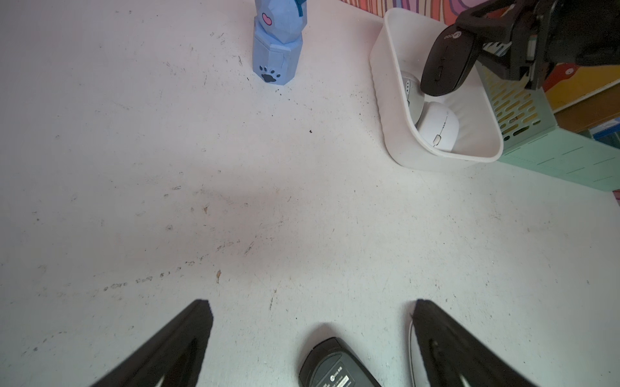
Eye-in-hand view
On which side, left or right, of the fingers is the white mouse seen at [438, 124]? Right.
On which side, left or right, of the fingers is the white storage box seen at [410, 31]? Right.
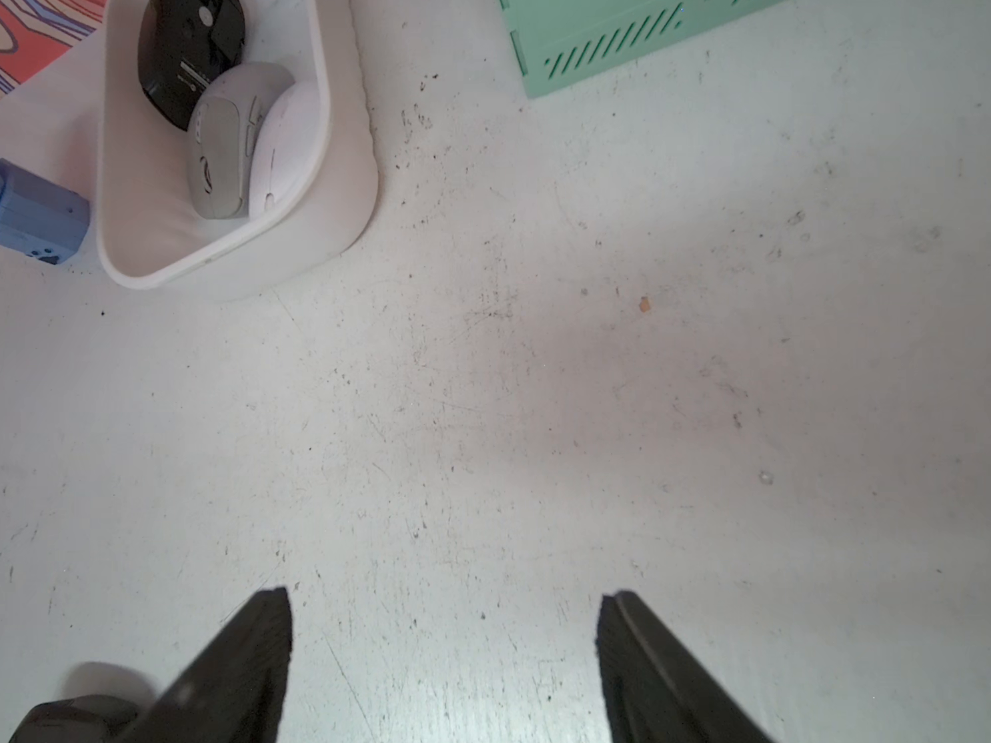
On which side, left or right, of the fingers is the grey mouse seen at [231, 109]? Left.
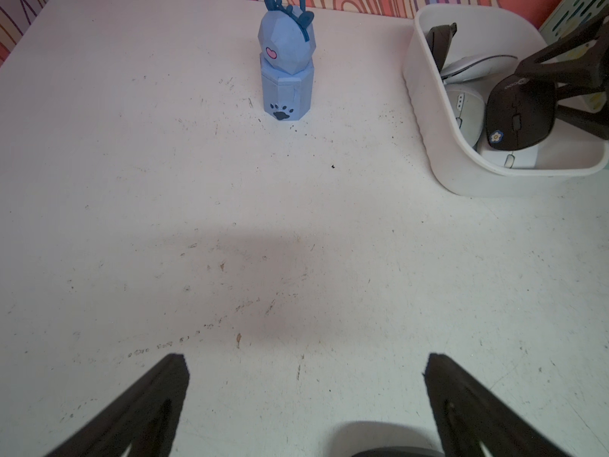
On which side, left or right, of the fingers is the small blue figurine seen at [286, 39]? Left.
